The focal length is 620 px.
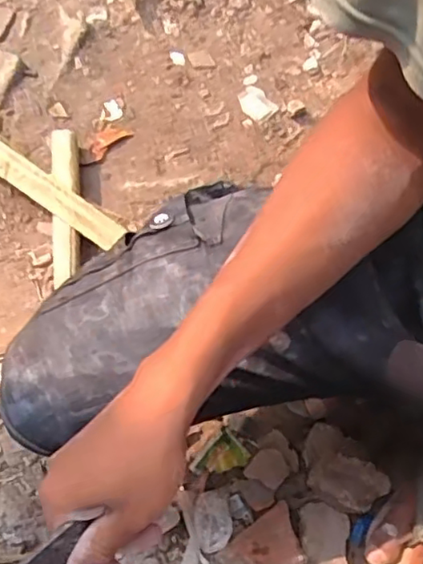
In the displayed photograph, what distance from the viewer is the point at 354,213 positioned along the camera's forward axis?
1.261ft

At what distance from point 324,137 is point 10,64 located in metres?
0.649

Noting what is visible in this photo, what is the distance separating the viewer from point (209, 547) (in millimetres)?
653

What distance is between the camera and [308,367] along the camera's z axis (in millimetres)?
477

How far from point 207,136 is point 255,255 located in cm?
54.9

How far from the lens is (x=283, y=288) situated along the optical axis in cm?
37.1

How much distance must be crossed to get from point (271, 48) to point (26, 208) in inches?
17.72

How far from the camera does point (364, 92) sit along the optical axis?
383 mm

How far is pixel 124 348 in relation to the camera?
453 millimetres

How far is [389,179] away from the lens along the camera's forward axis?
0.390 meters

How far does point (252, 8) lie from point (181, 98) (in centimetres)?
21.7

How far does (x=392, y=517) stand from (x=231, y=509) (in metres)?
0.180

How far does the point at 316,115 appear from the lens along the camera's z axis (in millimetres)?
933

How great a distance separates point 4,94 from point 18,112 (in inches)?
1.33

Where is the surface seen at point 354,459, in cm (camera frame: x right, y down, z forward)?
(15.9, 20.1, 69.1)

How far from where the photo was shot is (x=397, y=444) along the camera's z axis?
0.743 metres

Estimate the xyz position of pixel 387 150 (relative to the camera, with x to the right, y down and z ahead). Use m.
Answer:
(0.102, -0.076, 0.384)

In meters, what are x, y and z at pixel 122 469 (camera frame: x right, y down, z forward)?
(-0.050, 0.105, 0.333)
